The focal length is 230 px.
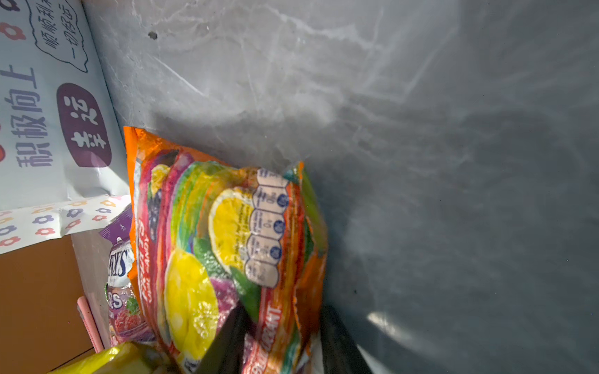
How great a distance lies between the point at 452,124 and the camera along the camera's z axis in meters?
0.066

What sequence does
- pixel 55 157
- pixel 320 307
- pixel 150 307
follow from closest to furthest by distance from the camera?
pixel 320 307, pixel 150 307, pixel 55 157

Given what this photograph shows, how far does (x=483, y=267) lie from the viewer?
6.7 centimetres

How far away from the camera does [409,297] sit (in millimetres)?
79

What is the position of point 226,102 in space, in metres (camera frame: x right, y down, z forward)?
(-0.038, -0.041, 0.117)

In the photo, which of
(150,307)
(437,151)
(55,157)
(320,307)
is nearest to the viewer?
(437,151)

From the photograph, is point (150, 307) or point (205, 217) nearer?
point (205, 217)

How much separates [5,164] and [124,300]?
0.393 feet

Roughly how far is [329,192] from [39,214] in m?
0.241

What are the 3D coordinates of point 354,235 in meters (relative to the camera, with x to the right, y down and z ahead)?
(0.020, 0.016, 0.087)

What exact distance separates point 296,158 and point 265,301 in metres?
0.052

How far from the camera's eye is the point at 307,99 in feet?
0.295

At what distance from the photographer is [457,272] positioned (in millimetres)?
71

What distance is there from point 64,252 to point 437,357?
0.724m

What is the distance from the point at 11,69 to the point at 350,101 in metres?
0.230

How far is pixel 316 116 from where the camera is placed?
0.089 m

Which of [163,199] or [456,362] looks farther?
[163,199]

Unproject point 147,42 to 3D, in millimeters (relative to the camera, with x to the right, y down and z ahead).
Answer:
(-107, -95, 155)

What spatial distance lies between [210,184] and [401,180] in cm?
6.6

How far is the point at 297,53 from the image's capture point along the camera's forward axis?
0.089 meters

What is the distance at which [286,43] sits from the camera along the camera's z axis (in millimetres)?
92

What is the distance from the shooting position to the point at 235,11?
10.4cm

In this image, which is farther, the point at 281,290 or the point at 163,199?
the point at 163,199
